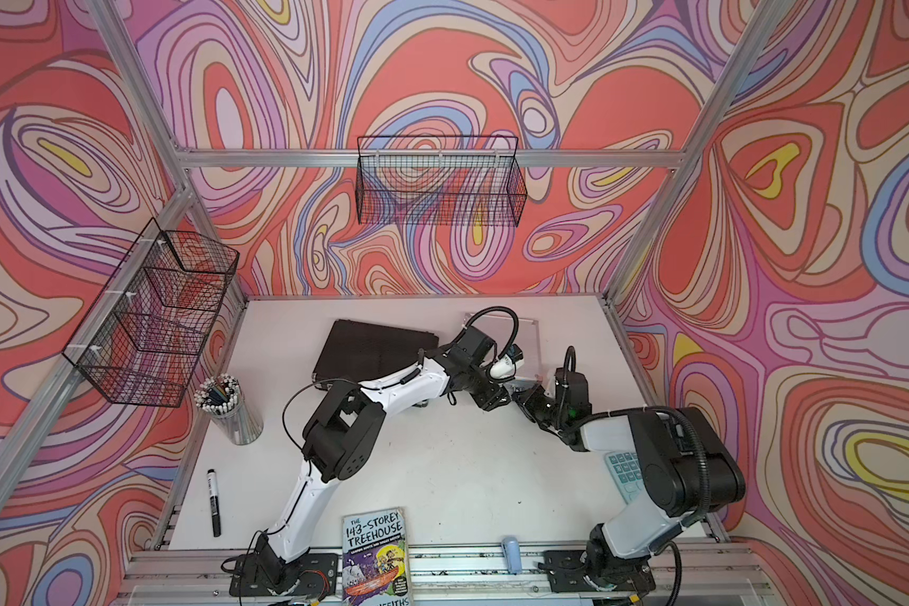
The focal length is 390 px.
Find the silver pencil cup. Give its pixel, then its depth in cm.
(226, 404), 79.0 cm
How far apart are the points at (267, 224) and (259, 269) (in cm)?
17.4
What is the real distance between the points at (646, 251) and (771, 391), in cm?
51.5
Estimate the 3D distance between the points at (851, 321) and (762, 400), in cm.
20.4
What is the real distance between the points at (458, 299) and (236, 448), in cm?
76.3
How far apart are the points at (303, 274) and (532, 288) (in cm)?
72.5
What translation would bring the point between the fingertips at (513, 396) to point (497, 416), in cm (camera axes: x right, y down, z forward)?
-4.5, 4.8, -2.1
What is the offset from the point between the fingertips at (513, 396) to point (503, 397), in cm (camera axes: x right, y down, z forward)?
-6.2, -2.1, -15.2
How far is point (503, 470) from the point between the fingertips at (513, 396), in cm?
19.1
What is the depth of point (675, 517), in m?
0.49
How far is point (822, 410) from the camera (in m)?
0.63
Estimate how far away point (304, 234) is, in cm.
108.9
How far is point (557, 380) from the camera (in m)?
0.79
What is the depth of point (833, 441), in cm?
60.9
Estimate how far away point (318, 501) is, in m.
0.58
